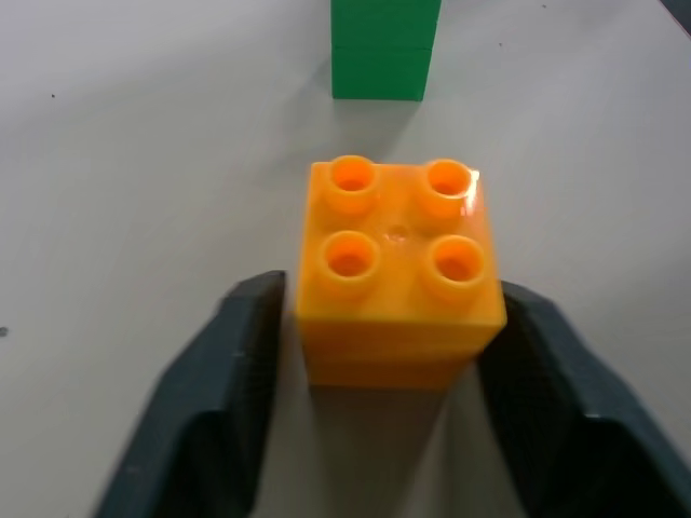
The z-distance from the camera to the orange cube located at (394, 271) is 7.4 cm.
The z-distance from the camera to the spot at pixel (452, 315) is 7.0 cm.
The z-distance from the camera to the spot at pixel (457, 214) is 8.0 cm.
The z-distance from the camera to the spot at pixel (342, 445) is 8.7 cm.
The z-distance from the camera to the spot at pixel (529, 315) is 7.8 cm.
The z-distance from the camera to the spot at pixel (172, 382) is 6.5 cm.
